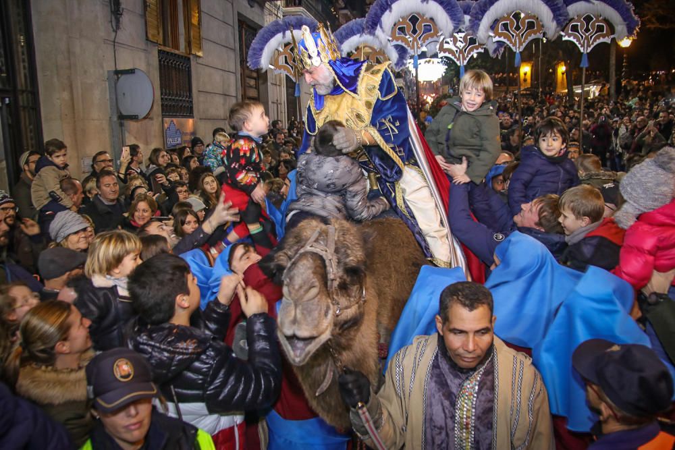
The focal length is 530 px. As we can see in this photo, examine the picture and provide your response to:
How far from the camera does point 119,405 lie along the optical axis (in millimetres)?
2062

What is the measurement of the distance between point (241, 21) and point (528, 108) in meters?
18.5

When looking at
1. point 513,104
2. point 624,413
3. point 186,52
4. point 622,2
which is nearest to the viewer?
point 624,413

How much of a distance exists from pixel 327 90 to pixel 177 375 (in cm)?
247

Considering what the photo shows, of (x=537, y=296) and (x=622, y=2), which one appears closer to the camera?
(x=537, y=296)

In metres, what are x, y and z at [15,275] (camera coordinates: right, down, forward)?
(-2.81, 0.44, 4.62)

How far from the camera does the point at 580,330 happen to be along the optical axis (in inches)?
107

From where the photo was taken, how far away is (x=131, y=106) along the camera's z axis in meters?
10.6

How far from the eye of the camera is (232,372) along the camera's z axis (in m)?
2.59

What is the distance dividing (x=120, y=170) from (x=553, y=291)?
7.96 meters

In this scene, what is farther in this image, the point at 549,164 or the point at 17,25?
the point at 17,25

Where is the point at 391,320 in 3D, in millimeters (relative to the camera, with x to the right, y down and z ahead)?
(322, 568, 3146)

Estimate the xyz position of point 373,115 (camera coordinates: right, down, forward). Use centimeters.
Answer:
(27, -83, 404)

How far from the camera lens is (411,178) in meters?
4.07

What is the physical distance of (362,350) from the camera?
2672mm

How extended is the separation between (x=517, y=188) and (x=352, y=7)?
45844mm

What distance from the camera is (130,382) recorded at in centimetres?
211

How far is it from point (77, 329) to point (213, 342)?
86 cm

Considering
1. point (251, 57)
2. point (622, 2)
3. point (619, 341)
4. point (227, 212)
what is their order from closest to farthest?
point (619, 341)
point (227, 212)
point (251, 57)
point (622, 2)

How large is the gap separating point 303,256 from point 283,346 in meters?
0.41

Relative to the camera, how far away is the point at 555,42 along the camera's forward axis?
30297 mm

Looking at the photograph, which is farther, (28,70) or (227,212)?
(28,70)

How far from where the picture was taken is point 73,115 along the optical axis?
984 centimetres
